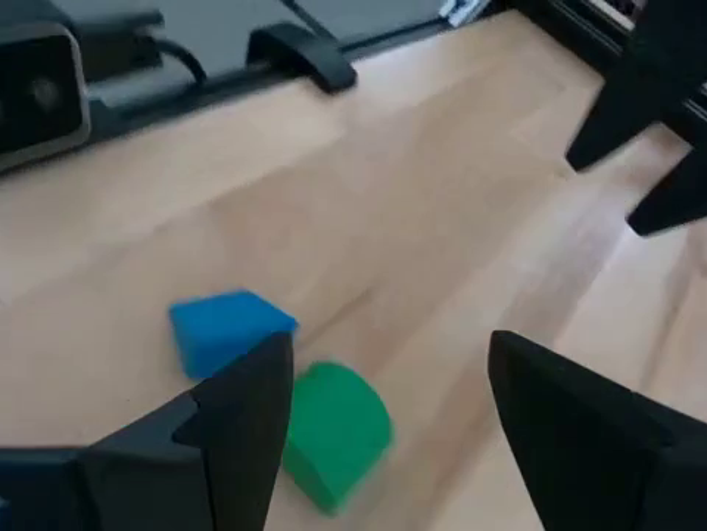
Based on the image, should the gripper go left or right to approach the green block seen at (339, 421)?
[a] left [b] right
a

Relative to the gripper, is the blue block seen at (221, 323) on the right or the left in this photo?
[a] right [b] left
b

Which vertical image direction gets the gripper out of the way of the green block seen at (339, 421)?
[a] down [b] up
b

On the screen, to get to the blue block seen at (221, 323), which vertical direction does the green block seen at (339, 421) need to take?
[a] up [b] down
a

